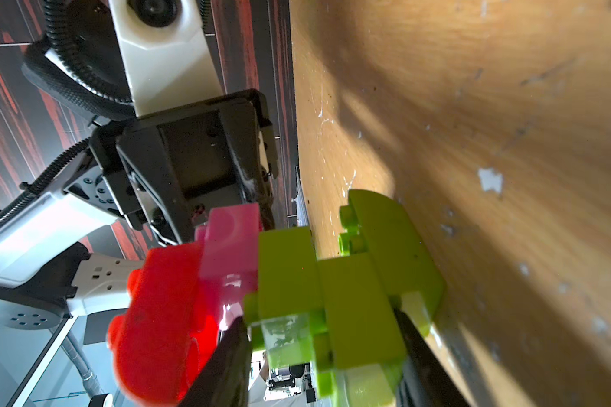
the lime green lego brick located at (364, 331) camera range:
3.0 in
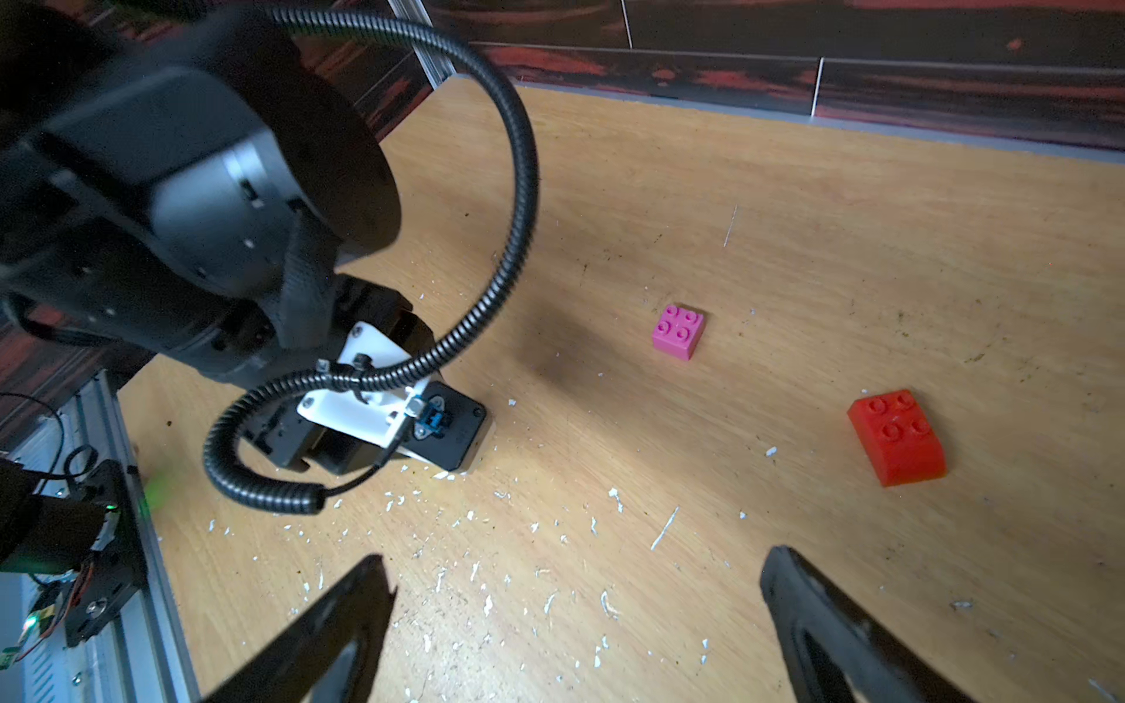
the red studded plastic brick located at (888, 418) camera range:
9.4 in
